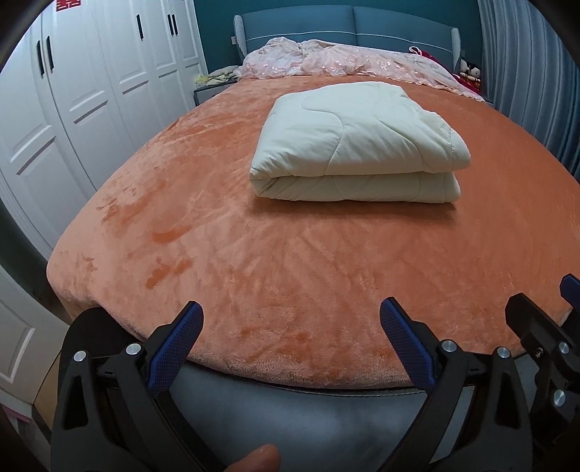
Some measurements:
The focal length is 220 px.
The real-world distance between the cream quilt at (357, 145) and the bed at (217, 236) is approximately 179 mm.
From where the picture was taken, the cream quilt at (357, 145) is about 205 mm away.
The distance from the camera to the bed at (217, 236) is 241 mm.
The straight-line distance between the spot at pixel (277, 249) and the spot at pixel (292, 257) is 19 mm.
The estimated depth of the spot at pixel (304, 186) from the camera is 246 mm.
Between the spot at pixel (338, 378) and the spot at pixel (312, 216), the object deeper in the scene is the spot at pixel (312, 216).
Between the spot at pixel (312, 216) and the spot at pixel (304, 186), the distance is 34 mm.
